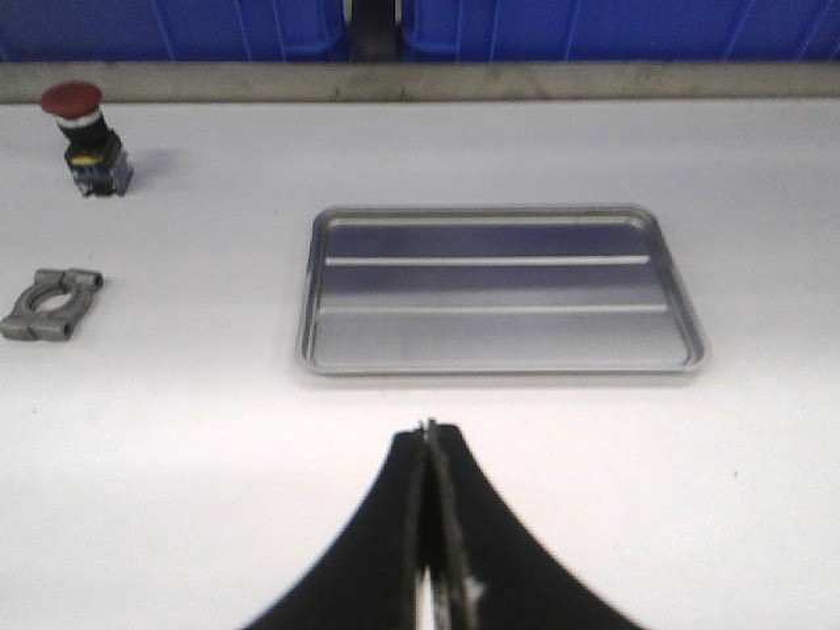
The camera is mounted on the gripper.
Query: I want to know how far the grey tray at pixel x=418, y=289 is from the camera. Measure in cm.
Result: About 41.4cm from the camera.
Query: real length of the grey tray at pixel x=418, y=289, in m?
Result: Estimated 0.237m.
